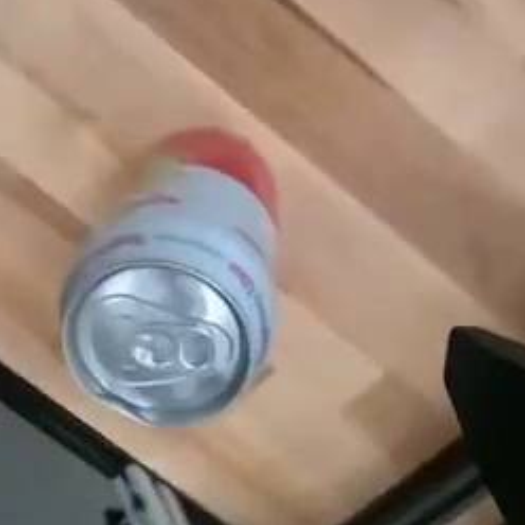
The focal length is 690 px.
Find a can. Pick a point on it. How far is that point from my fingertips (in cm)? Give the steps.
Where the fingertips would meet: pixel (231, 352), depth ≈ 10.9 cm
Can: pixel (168, 288), depth ≈ 18.6 cm
Ahead = object depth - fingertip depth = 18.6 - 10.9 = 7.7 cm
Right of the fingertips ≈ -0.9 cm
Down from the fingertips ≈ -0.4 cm
Distance = √(ahead² + right² + down²) = √(7.7² + (-0.9)² + (-0.4)²) = 7.8 cm
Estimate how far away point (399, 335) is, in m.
0.318
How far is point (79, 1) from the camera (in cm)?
28.1
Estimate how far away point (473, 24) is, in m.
0.260
